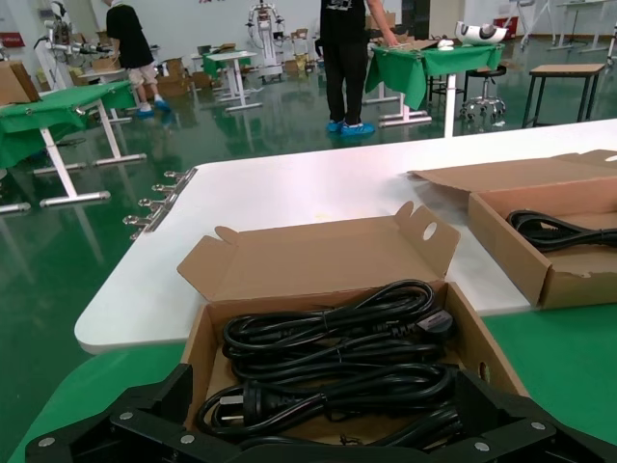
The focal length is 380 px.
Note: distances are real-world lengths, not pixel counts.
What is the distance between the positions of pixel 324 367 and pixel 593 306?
279 mm

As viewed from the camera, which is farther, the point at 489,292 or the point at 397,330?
the point at 489,292

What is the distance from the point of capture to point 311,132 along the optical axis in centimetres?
391.7

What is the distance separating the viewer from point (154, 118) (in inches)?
216.90

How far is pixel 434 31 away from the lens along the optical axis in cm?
540.4

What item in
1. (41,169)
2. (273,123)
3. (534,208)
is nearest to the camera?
(534,208)

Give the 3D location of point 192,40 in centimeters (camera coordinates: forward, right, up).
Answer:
(625.4, -189.1, 313.4)

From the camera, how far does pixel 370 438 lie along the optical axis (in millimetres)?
275

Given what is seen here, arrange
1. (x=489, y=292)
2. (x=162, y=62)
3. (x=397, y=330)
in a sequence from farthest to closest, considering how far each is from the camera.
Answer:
1. (x=162, y=62)
2. (x=489, y=292)
3. (x=397, y=330)

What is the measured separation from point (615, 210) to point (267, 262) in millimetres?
479

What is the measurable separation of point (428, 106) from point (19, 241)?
4140 millimetres

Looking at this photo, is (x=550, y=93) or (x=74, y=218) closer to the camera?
(x=74, y=218)

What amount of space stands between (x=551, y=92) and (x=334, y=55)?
251.5cm

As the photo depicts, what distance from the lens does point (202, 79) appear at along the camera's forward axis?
640.6 centimetres

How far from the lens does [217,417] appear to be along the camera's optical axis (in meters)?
0.29

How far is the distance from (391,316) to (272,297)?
116 millimetres

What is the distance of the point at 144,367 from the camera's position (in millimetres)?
366

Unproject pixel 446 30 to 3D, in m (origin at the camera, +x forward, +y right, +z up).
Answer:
(5.393, 2.031, 2.860)

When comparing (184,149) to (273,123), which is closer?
(184,149)

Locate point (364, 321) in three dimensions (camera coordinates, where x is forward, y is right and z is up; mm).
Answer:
(344, 54, -84)

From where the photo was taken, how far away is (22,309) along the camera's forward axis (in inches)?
71.92

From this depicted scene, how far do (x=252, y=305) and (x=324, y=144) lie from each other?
3298 millimetres

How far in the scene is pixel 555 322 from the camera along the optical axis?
360 millimetres
